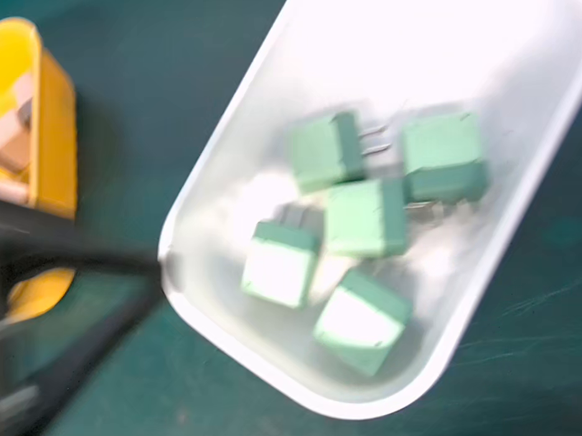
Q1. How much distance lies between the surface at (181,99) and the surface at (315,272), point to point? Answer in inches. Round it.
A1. It comes to 7 in.

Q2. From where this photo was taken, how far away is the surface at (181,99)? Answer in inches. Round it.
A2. Roughly 14 in from the viewpoint.

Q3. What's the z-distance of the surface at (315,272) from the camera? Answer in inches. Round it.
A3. Looks like 11 in.

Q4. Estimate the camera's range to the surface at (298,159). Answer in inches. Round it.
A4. Depth: 12 in.

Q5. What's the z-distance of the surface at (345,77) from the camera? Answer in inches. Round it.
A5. About 13 in from the camera.

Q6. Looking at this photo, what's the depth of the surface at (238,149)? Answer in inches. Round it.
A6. 11 in.

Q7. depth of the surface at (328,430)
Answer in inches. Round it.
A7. Depth: 10 in.

